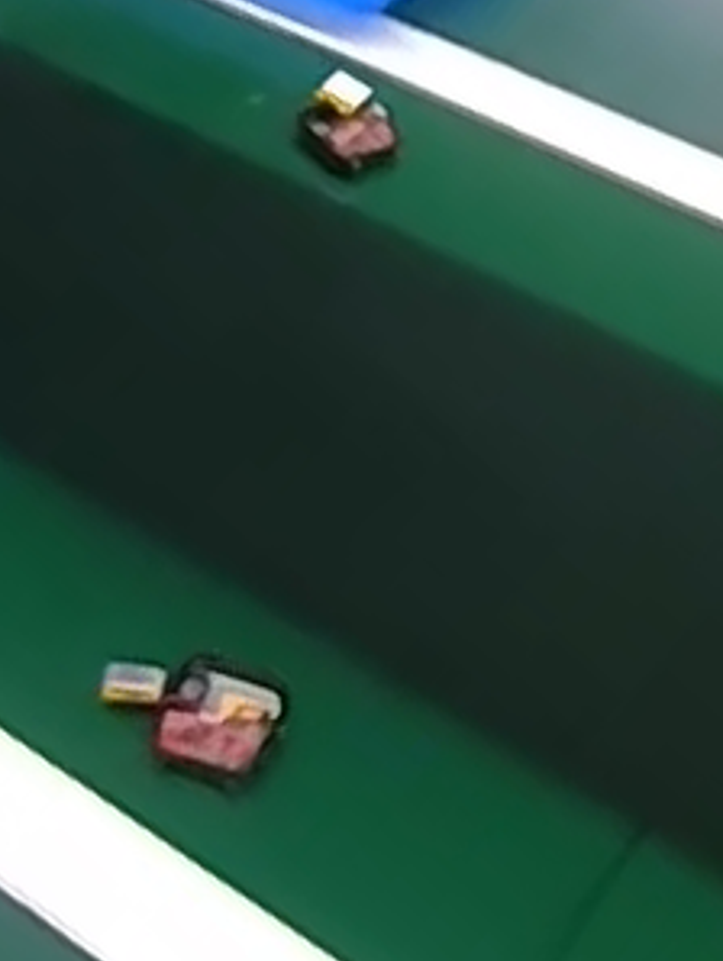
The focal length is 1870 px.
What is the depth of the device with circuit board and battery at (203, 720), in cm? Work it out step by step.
Endpoints: (101, 676), (273, 744)
True size ≈ 6.0 cm
Apparent size = √((273 - 101)² + (744 - 676)²) = 185 px
Depth = focal length × true size / apparent size = 1870 × 6.0 / 185 = 60.6 cm
